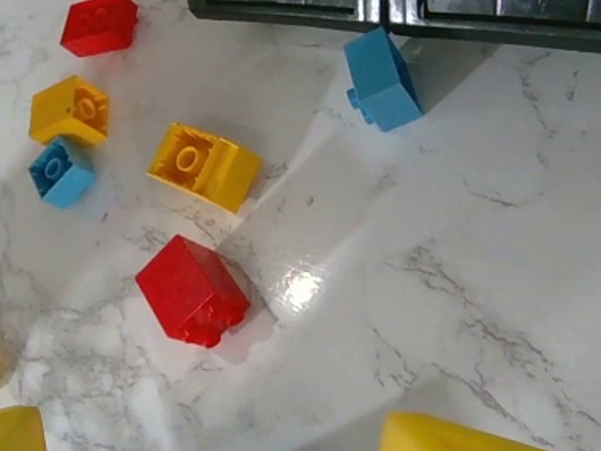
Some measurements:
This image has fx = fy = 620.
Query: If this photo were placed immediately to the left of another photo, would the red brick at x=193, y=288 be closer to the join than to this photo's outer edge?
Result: no
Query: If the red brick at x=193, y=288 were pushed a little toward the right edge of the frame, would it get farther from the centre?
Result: no
